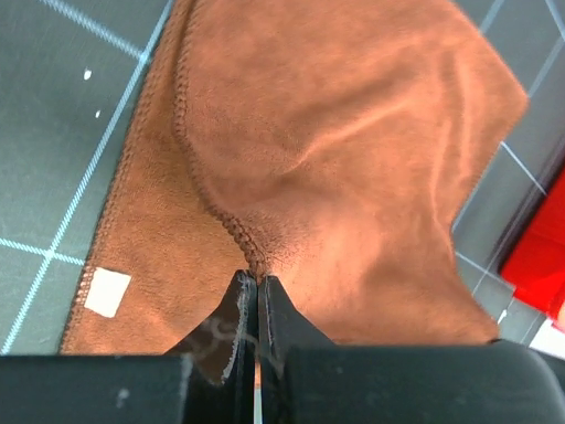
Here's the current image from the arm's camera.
Query: Taking depth into account, what's the distance between pixel (391, 337) and pixel (458, 94)? No need to be exact. Say it as you would aloud.
Result: one hundred eighty-two millimetres
Query: What's the z-distance of pixel (202, 144) from the camera? No need to be exact. Say it as you would aloud.
Result: two hundred twenty-five millimetres
Query: For this image, determine the depth of pixel (354, 231). No need to be exact. Say it as you would aloud.
Result: two hundred seventy-five millimetres
Query: Let me know the depth of pixel (194, 335). No need to be exact. Say it as you would aloud.
Result: ninety-two millimetres
Query: Say which is nearer to the lens: pixel (458, 94) or pixel (334, 122).
Result: pixel (334, 122)
Query: Estimate how far from the lens pixel (391, 337) is. No need to be exact. Say it as you would aloud.
Result: three hundred one millimetres
Query: Pixel (354, 231) and pixel (353, 190): distance? No need to be exact. Say it as you would aloud.
Result: thirty-one millimetres
